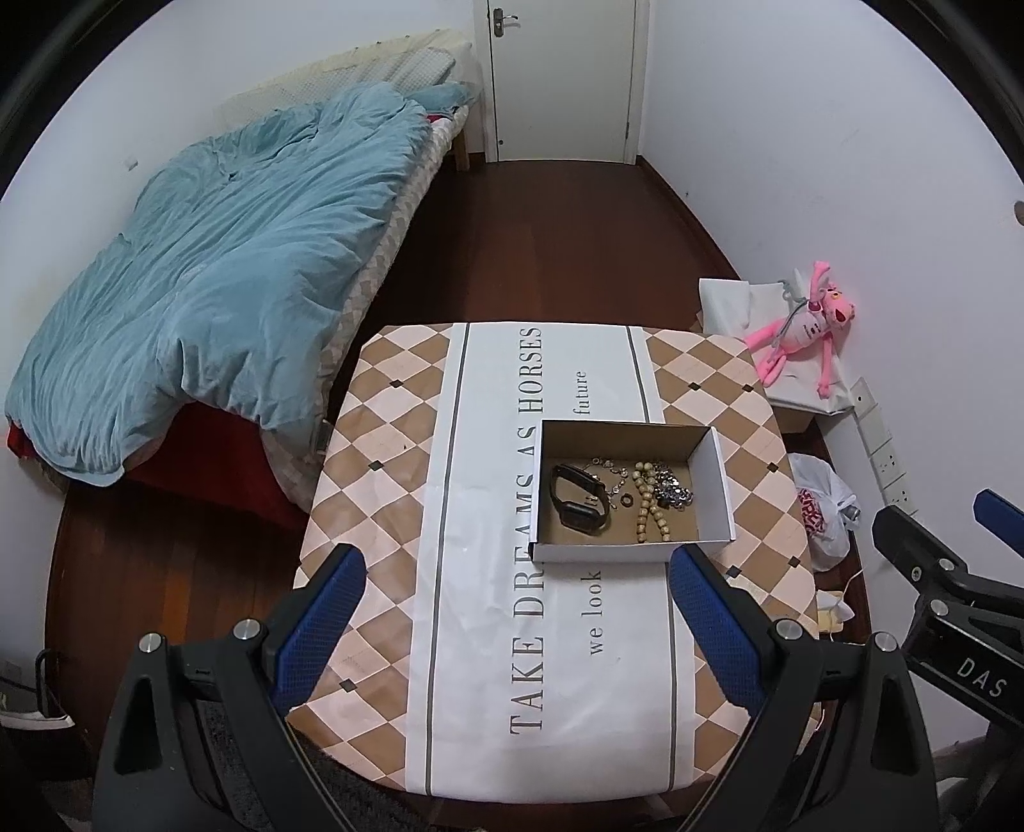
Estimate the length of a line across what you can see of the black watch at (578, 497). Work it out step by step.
Real size: about 5.8 cm
Edge pixels: (569, 528), (587, 473)
Apparent size = sqrt((587 - 569)^2 + (528 - 473)^2) = 58 px
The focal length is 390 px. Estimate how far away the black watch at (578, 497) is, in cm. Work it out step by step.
Depth = focal length * real size / apparent size = 390 * 5.8 / 58 = 39.0 cm
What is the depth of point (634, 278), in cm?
130.6
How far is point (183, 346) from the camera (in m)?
0.341
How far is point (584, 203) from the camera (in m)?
1.645
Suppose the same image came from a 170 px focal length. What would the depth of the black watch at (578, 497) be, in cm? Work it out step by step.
Depth = focal length * real size / apparent size = 170 * 5.8 / 58 = 17.0 cm
